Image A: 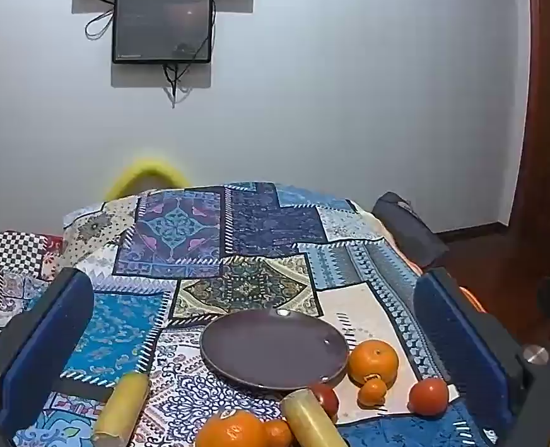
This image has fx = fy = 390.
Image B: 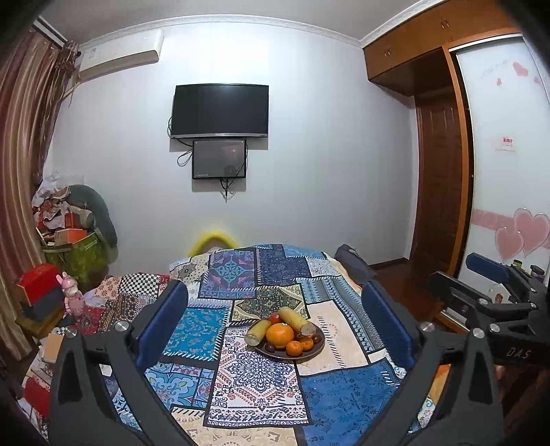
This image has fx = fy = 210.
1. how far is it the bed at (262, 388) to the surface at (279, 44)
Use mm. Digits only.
2152
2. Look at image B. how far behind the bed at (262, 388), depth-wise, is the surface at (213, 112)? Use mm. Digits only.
1031
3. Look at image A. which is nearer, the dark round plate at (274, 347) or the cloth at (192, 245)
dark round plate
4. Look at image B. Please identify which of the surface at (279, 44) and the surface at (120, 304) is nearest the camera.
surface at (120, 304)
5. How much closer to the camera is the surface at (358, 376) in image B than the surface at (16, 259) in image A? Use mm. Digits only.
545
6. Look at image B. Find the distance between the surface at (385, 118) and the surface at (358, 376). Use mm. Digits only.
2221
